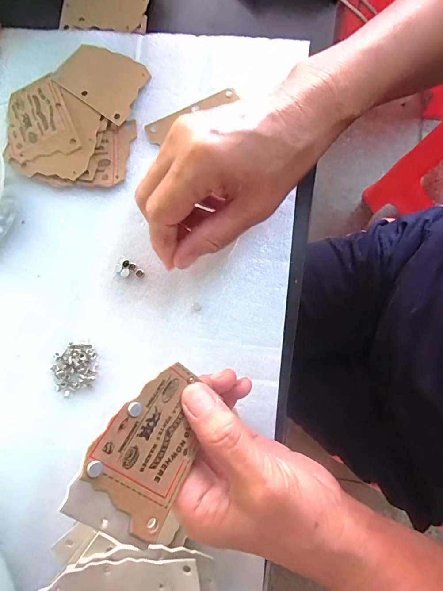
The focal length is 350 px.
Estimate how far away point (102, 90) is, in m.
0.292
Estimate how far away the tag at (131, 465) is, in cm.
18.2
